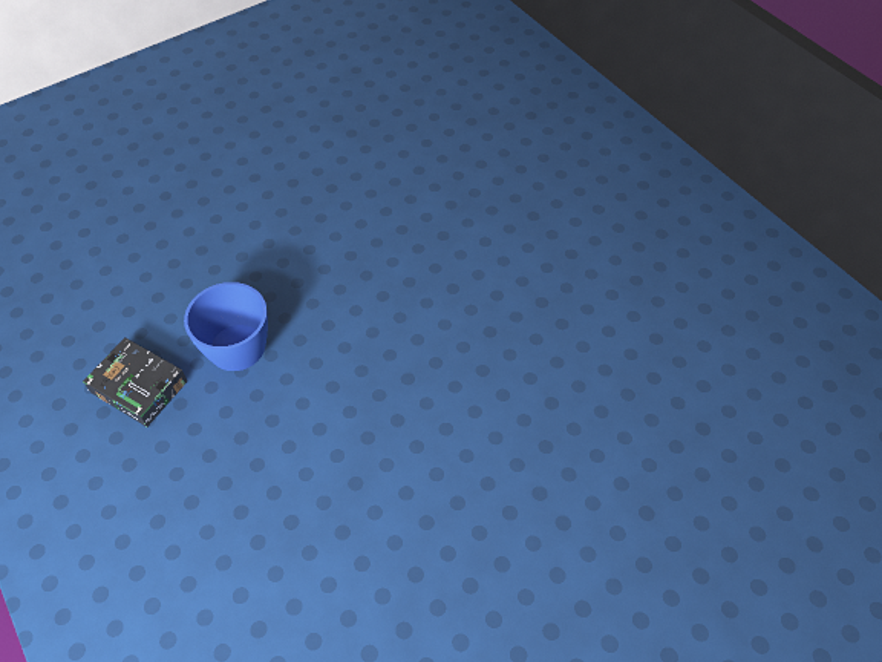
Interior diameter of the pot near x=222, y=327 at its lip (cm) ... 9.2 cm
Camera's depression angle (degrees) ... 56 degrees
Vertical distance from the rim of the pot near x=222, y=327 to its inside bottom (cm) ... 6.9 cm
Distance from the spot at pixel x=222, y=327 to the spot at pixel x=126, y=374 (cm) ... 13.6 cm
